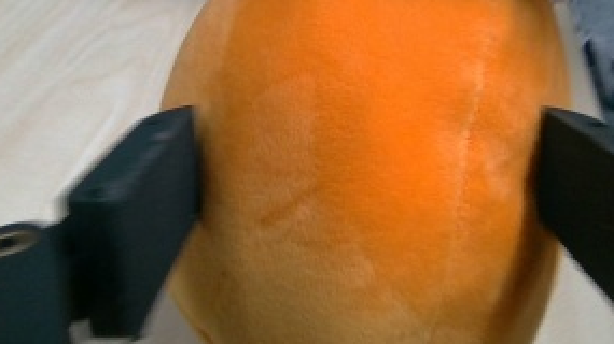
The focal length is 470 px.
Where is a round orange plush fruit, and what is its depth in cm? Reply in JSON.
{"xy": [365, 136], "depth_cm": 7.9}
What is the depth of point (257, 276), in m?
0.08
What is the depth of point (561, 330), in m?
0.17
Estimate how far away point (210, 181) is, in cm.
8.9
